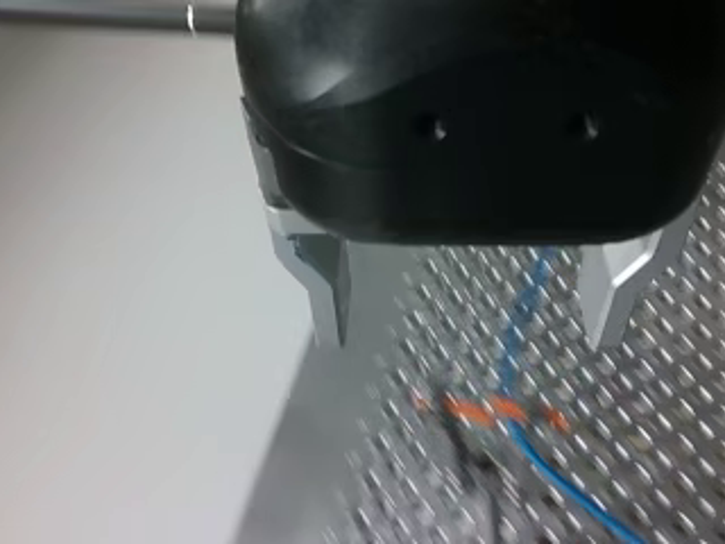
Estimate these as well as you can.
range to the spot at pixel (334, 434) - 37.3 cm
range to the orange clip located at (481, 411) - 36.5 cm
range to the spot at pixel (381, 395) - 38.3 cm
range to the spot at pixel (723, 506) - 31.2 cm
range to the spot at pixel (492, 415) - 36.2 cm
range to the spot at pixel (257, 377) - 40.6 cm
